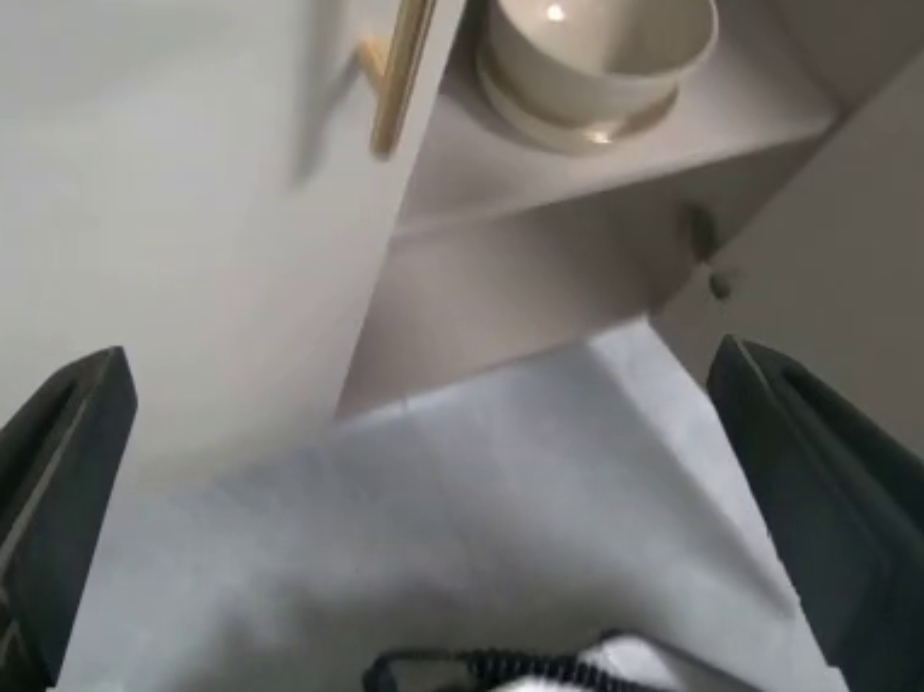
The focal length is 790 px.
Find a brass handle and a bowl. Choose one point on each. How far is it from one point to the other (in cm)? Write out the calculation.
Brass handle: pixel (388, 64), depth ~ 28.3 cm
Bowl: pixel (603, 22), depth ~ 55.1 cm
Gap across the image ~ 21.5 cm
Depth gap = 55.1 - 28.3 = 26.8 cm
Total distance = sqrt(gap across the image**2 + depth gap**2) = sqrt(21.5**2 + 26.8**2) = 34.4 cm
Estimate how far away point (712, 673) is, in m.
0.593
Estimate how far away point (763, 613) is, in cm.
86.9
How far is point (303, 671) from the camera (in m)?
0.753
